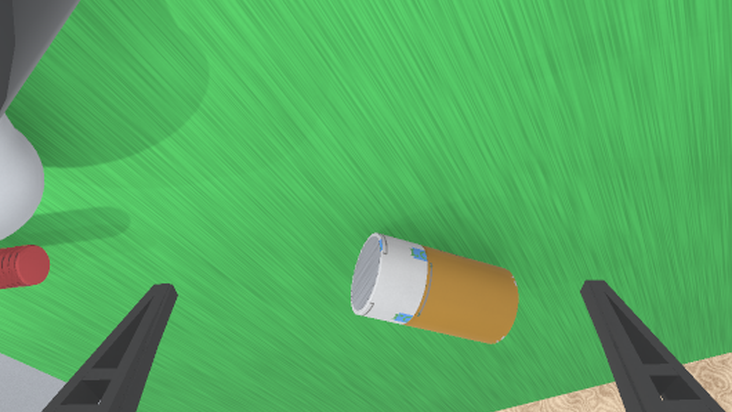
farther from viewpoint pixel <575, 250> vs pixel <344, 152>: pixel <575, 250>
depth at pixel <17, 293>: 0.21 meters
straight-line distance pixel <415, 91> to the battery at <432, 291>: 0.07 meters
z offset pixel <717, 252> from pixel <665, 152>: 0.04 meters
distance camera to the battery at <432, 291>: 0.17 meters
